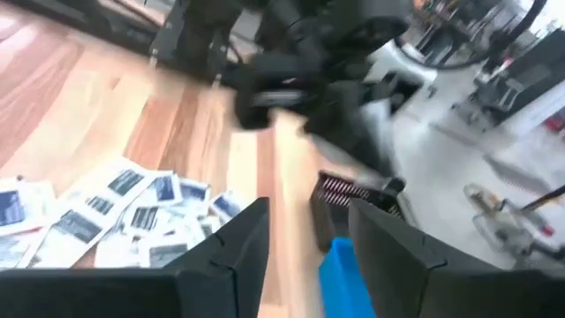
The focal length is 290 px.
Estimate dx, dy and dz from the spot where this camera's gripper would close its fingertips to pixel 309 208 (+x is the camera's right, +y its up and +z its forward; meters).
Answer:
(0.029, -0.055, 0.324)

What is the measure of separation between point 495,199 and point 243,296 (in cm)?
386.0

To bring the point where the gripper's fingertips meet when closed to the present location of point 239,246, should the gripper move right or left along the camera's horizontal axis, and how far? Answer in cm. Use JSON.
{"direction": "left", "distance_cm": 2.1}

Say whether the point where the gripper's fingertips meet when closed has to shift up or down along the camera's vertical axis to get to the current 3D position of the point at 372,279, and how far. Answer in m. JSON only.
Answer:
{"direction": "down", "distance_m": 0.017}

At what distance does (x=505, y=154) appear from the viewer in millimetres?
4375

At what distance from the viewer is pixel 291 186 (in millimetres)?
445

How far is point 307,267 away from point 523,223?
327.1 cm

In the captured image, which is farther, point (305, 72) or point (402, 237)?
point (305, 72)

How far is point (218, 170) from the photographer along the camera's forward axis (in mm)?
396

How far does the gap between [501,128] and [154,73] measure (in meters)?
6.065

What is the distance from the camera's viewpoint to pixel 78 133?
331mm

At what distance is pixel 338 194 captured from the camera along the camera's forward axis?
446 millimetres

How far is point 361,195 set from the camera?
0.463 m

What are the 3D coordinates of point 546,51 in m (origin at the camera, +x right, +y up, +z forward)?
(3.920, 1.591, 4.260)

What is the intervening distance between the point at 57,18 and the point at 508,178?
4705mm

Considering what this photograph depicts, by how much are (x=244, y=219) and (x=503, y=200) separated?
3900mm

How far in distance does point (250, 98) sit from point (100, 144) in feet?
0.756

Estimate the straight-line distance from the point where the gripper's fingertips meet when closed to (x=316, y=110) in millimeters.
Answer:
128

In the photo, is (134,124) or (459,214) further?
(459,214)

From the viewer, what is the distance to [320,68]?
218 millimetres

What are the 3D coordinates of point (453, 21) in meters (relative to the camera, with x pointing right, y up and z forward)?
(2.324, 1.873, 3.905)

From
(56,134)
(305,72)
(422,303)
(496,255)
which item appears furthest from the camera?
(496,255)

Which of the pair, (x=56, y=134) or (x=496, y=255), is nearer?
(x=56, y=134)

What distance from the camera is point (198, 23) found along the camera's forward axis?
1.600 feet

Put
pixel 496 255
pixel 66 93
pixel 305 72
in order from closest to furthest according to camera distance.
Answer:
pixel 305 72 < pixel 66 93 < pixel 496 255

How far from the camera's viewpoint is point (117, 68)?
1.416 feet

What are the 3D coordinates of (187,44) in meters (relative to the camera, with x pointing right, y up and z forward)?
(-0.164, 0.195, 0.491)
